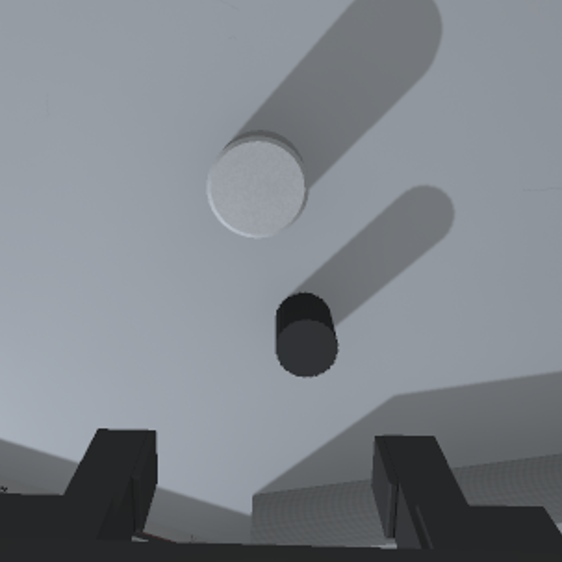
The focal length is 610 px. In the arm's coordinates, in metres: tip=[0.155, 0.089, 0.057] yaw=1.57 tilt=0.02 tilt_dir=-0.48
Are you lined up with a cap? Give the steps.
Cap: at (305, 336)
Spot straight below the gripper: (268, 329)
Error right in the picture ≈ 0.010 m
Error up in the picture ≈ 0.007 m
Picture right, in the arm's axes = (cos(yaw), sin(yaw)) = (cos(1.57), sin(1.57)) = (0.001, 1.000)
Picture up, in the arm's axes = (-sin(yaw), cos(yaw)) = (-1.000, 0.001)
Move = error right · picture right + error up · picture up = 0.010 · (0.001, 1.000) + 0.007 · (-1.000, 0.001) = (-0.007, 0.010) m
Target = tip + move = (0.155, 0.089) + (-0.007, 0.010) = (0.148, 0.099) m
Distance to move = √((-0.007)² + 0.010²) = 0.012 m
Lined up (within 0.02 m)? 0.012 < 0.02, so yes
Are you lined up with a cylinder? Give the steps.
Cylinder: at (258, 184)
Spot straight below the gripper: (268, 329)
Error right in the picture ≈ -0.003 m
Error up in the picture ≈ 0.049 m
Picture right, in the arm's axes = (cos(yaw), sin(yaw)) = (cos(1.57), sin(1.57)) = (0.001, 1.000)
Picture up, in the arm's axes = (-sin(yaw), cos(yaw)) = (-1.000, 0.001)
Move = error right · picture right + error up · picture up = -0.003 · (0.001, 1.000) + 0.049 · (-1.000, 0.001) = (-0.049, -0.003) m
Target = tip + move = (0.155, 0.089) + (-0.049, -0.003) = (0.106, 0.086) m
Distance to move = √((-0.049)² + (-0.003)²) = 0.049 m
Lined up (within 0.02 m)? 0.049 ≥ 0.02, so no
